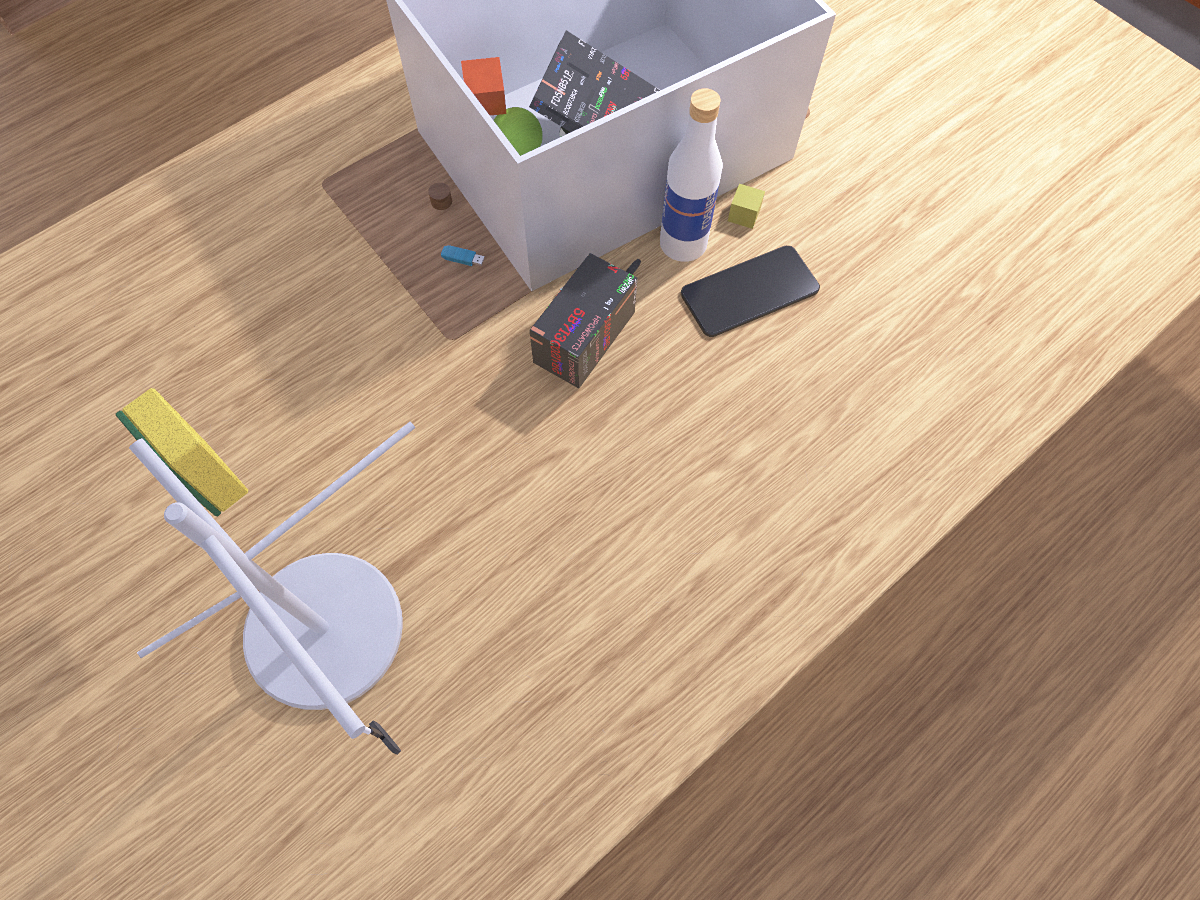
Query: The USB stick near (461,256) is how far from the sponge near (182,451) (inches)? Digits only.
Result: 18.2
Query: 22 inches — is the USB stick near (461,256) closer than that to the camera?
Result: nope
Query: Less than 10 inches from the camera: is that where the sponge near (182,451) is?
Result: nope
Query: depth of the key near (384,736)
(in inches) Digits only.
Result: 24.1
